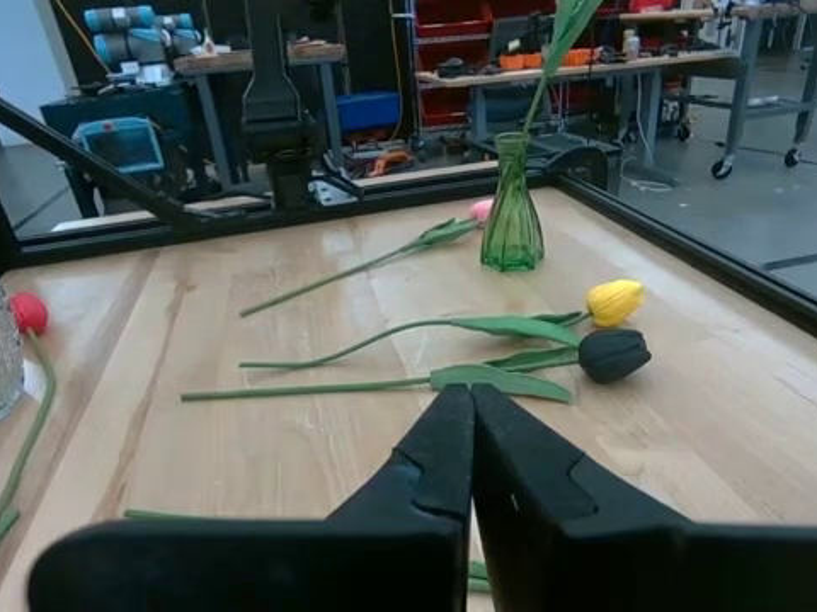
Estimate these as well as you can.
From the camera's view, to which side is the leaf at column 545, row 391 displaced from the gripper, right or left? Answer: right
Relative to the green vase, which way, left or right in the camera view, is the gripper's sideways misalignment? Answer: left
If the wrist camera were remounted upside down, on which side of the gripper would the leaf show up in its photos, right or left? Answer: left
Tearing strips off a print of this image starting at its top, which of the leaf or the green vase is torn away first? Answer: the green vase
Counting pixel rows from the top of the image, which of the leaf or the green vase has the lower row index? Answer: the green vase
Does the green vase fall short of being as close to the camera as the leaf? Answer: yes
